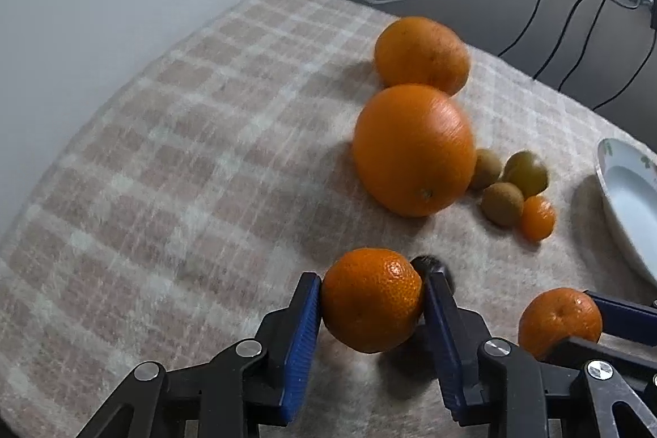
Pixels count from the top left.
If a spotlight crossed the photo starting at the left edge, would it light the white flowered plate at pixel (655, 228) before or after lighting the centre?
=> after
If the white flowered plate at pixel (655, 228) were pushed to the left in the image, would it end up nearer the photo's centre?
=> yes
